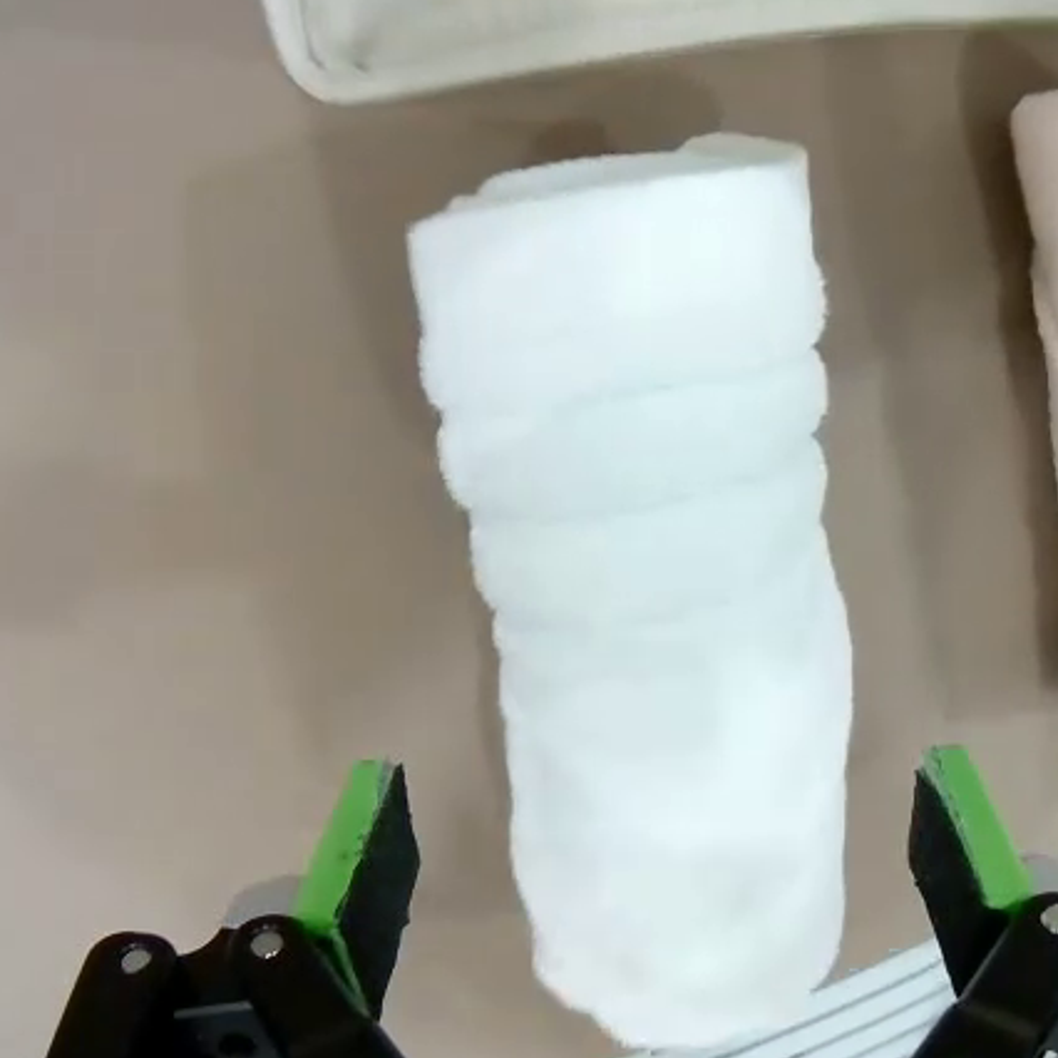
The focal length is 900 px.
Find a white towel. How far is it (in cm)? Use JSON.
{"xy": [619, 306], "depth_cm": 15.2}
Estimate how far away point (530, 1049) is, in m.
0.272
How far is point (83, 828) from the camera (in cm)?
21.3
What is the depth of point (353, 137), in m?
0.197
